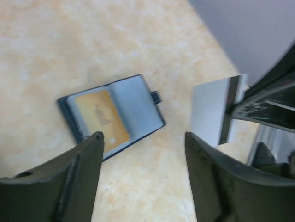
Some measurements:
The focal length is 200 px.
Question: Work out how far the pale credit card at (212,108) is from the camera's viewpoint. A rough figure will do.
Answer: It's roughly 19 cm from the lens.

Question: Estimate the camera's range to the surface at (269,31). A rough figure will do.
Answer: 57 cm, roughly.

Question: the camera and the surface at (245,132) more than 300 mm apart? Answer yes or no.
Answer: Yes

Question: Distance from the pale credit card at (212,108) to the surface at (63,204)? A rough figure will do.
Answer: Straight line: 15 cm.

